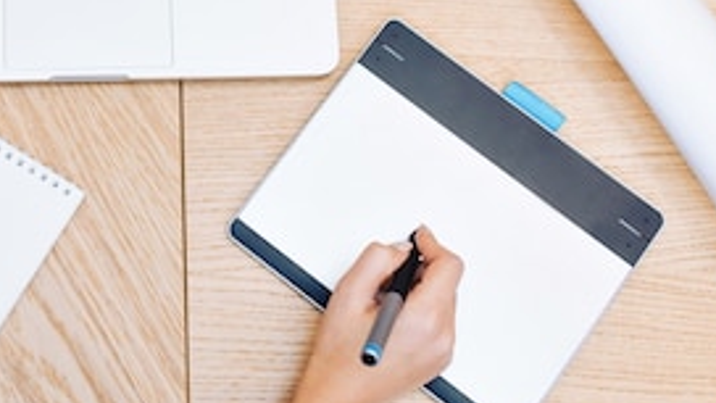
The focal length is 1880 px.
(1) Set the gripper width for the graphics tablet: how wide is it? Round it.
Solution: 0.21 meters wide.
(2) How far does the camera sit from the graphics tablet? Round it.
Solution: The depth is 1.15 meters.
